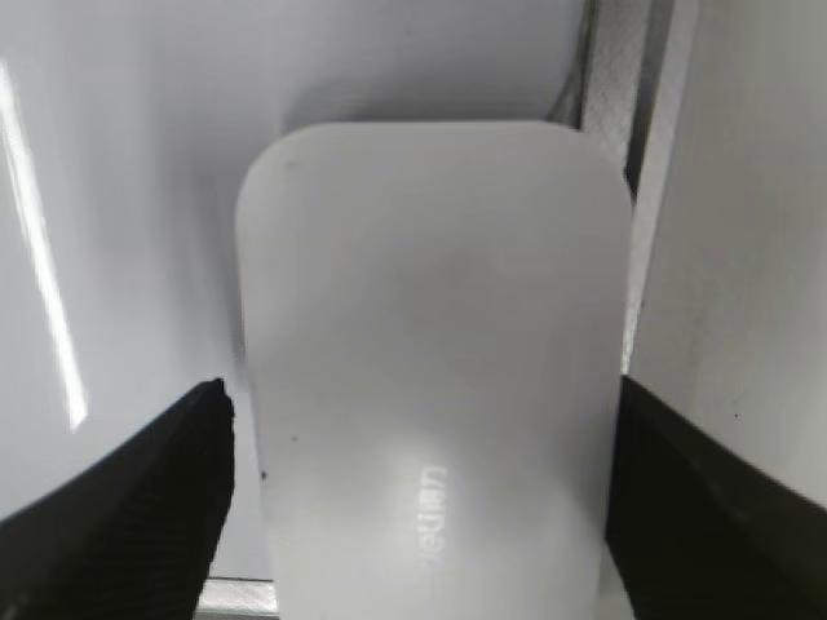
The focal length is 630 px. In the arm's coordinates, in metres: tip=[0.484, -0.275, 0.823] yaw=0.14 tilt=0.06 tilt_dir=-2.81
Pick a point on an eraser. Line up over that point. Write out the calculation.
Eraser: at (427, 349)
Where the gripper would land: (410, 419)
Error right in the picture ≈ 0.003 m
Error up in the picture ≈ 0.022 m
Picture right, in the arm's axes = (cos(yaw), sin(yaw)) = (cos(0.14), sin(0.14)) = (0.990, 0.140)
Picture up, in the arm's axes = (-sin(yaw), cos(yaw)) = (-0.140, 0.990)
Move = error right · picture right + error up · picture up = 0.003 · (0.990, 0.140) + 0.022 · (-0.140, 0.990) = (0.000, 0.022) m
Target = tip + move = (0.484, -0.275) + (0.000, 0.022) = (0.484, -0.253) m
Distance to move = √(0.000² + 0.022²) = 0.022 m
Lined up to begin with (within 0.02 m)? 0.022 ≥ 0.02, so no
